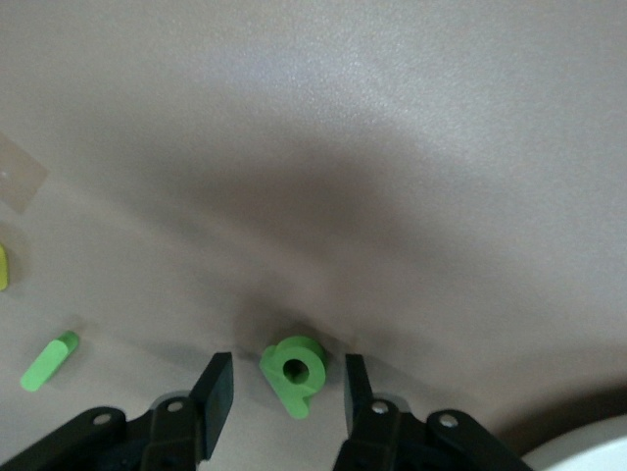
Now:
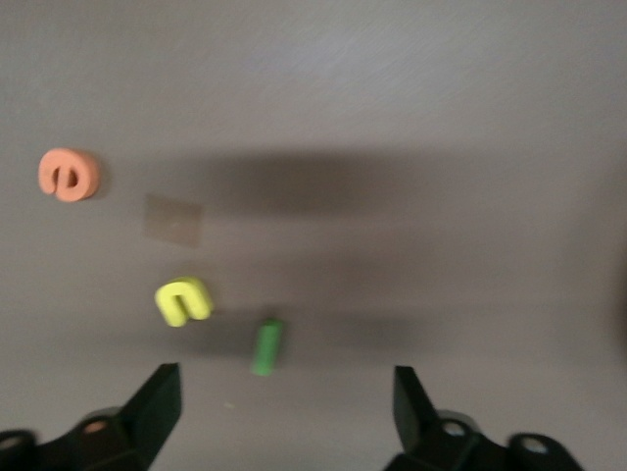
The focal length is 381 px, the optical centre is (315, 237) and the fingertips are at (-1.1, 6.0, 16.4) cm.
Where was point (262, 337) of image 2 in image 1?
[48, 351]
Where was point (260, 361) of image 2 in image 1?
[35, 375]
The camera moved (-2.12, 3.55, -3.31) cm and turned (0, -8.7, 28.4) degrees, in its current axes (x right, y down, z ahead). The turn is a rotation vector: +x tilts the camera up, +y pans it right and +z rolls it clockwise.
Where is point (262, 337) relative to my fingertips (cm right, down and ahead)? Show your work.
Same point in image 1: (48, 351)
Lens distortion: small
Corrected for the turn = (48, 351) rotated by (0, 8.7, -28.4) degrees = (201, 434)
Shift in y = 434 - 337 = 97 px
Pixels from centre = 434 - 237 = 197 px
Depth = (focal length * move down - pixels from centre * move ahead) / shift = (381 * 3.55 - 197 * (-3.31)) / 97 = (1352.55 - (-652.07)) / 97 = 2004.62 / 97 = 20.7 cm
Right of the camera = (x - centre x) * depth / focal length = (262 - 315) * 20.7 / 381 = -2.9 cm
Down from the camera = (y - centre y) * depth / focal length = (337 - 237) * 20.7 / 381 = 5.4 cm
From the fingertips = (right, down, depth) - fingertips = (-2.9, 5.4, 20.7) - (-1.1, 6.0, 16.4) = (-1.8, -0.6, 4.3) cm
Would the fingertips close on that exact spot? no
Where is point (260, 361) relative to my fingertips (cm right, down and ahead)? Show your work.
Same point in image 1: (35, 375)
Lens distortion: small
Corrected for the turn = (35, 375) rotated by (0, 8.7, -28.4) degrees = (202, 459)
Shift in y = 459 - 361 = 98 px
Pixels from centre = 459 - 237 = 222 px
Depth = (focal length * move down - pixels from centre * move ahead) / shift = (381 * 3.55 - 222 * (-3.31)) / 98 = (1352.55 - (-734.82)) / 98 = 2087.37 / 98 = 21.3 cm
Right of the camera = (x - centre x) * depth / focal length = (260 - 315) * 21.3 / 381 = -3.1 cm
Down from the camera = (y - centre y) * depth / focal length = (361 - 237) * 21.3 / 381 = 6.9 cm
From the fingertips = (right, down, depth) - fingertips = (-3.1, 6.9, 21.3) - (-1.1, 6.0, 16.4) = (-2.0, 0.9, 4.9) cm
Would the fingertips close on that exact spot? no
